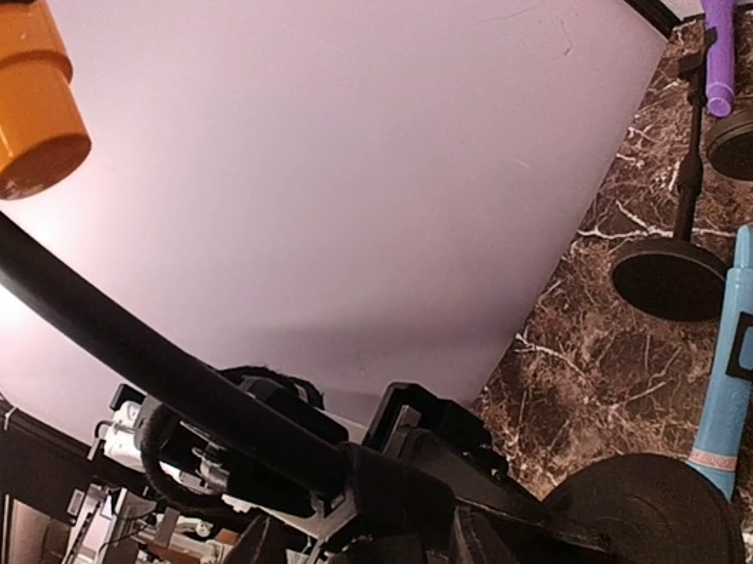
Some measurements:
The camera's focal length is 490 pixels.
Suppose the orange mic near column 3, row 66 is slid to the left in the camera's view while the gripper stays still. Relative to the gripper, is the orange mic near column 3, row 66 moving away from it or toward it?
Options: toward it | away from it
away from it
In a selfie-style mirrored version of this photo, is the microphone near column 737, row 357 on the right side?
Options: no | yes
no
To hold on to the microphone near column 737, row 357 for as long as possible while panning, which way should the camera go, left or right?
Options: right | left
right
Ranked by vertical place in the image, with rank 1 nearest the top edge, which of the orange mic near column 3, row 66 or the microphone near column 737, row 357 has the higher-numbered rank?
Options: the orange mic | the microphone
the microphone
